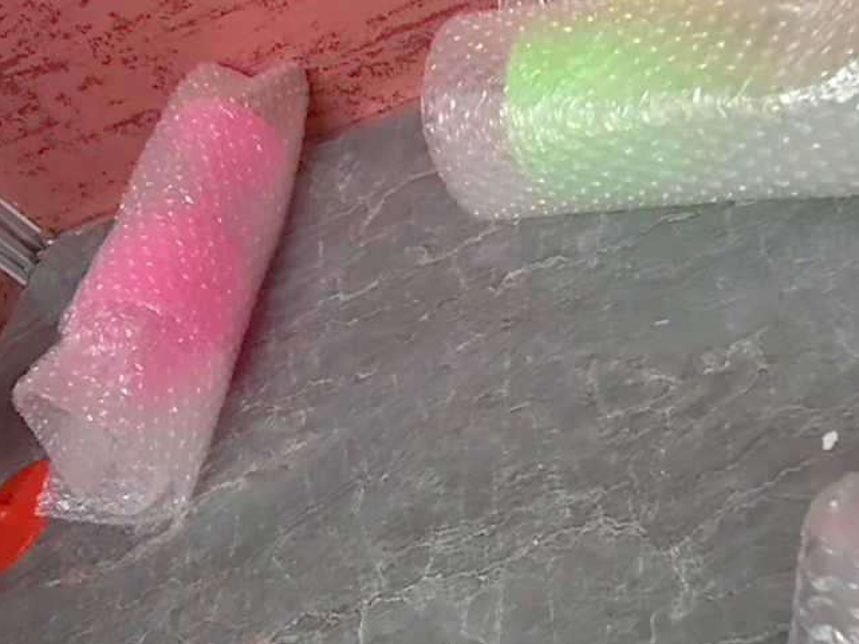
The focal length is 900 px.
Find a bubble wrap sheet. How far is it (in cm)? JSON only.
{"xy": [123, 394], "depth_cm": 45.1}
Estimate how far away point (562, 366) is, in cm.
42.0
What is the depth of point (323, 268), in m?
0.56
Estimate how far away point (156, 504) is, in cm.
49.3
